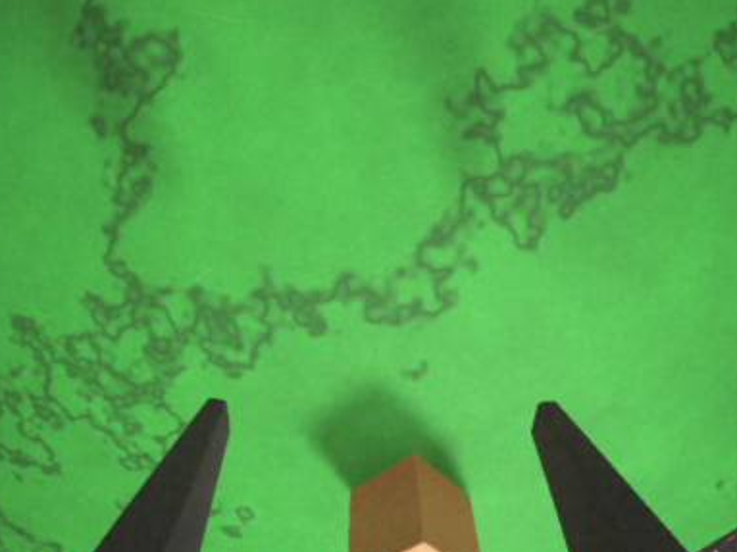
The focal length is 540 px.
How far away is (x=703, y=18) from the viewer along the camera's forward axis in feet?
0.52

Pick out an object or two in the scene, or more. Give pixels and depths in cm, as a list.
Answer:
- block [412, 537]: 19.9 cm

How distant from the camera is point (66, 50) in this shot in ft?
0.54

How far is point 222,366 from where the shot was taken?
22.0cm

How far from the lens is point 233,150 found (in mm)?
181

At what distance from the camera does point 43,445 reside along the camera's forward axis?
0.25 meters

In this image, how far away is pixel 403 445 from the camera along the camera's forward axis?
0.24 meters

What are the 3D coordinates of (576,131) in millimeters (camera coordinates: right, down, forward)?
(75, -51, 179)

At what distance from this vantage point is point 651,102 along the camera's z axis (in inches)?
6.84

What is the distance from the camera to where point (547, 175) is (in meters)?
0.19
